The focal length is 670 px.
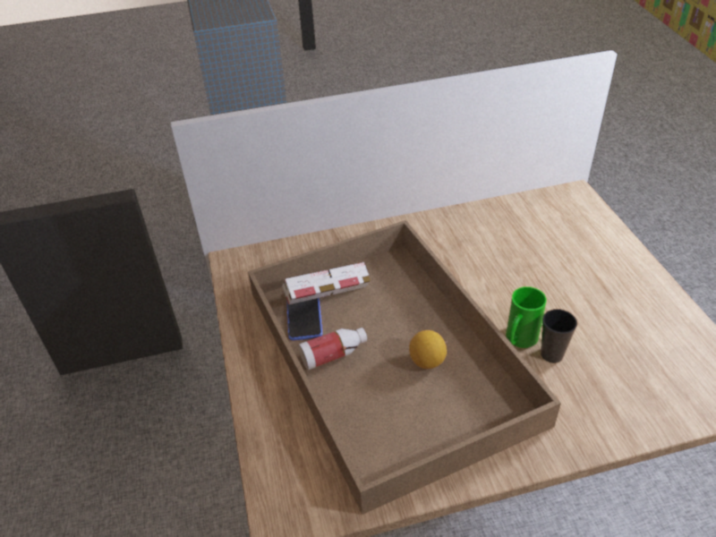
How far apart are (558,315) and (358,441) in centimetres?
47.5

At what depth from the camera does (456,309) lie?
1.49m

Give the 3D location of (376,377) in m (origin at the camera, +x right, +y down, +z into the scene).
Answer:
(0.037, 0.221, 1.368)

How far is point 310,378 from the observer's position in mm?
1373

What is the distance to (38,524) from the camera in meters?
1.99

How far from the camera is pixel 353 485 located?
3.738 feet

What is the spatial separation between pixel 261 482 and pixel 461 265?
0.70 m

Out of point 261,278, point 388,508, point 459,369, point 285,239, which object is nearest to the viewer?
point 388,508

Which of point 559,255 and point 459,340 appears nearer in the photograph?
point 459,340

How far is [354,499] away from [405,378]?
0.28 m

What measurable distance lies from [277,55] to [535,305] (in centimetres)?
113.4

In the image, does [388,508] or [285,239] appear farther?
[285,239]

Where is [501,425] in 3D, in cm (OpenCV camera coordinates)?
(25.3, 27.7, 118.7)

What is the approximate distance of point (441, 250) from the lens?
5.425ft

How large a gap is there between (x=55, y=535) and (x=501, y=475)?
143.1 centimetres

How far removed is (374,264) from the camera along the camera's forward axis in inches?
63.78

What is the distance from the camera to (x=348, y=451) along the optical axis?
124.3 cm

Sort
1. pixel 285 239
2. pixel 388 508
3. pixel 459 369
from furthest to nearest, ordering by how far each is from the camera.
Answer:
pixel 285 239 > pixel 459 369 > pixel 388 508

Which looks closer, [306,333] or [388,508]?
[388,508]

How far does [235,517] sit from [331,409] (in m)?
0.87

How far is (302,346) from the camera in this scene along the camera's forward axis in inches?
53.68

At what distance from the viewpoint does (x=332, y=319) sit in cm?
149.0

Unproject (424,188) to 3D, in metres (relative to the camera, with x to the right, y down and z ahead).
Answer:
(0.171, -0.205, 1.725)
